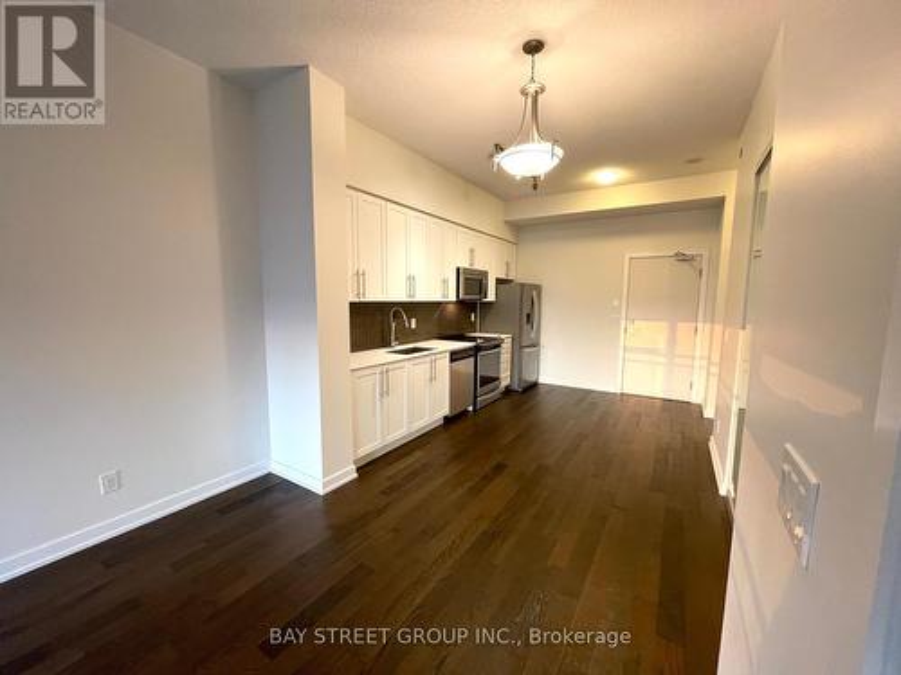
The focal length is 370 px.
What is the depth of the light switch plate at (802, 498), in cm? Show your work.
Endpoints: (786, 442), (805, 568)
Actual size ≈ 20.1 cm
Size in the image = sqrt((805 - 786)^2 + (568 - 442)^2) = 127 px
Depth = focal length * actual size / size in the image = 370 * 20.1 / 127 = 58.6 cm
